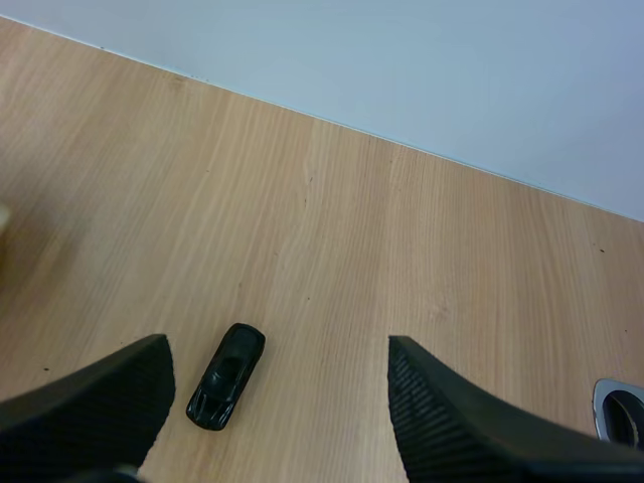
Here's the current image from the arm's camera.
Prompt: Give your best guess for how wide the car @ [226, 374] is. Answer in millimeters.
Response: ~27 millimeters

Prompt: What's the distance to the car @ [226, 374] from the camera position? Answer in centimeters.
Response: ~24.5 centimeters

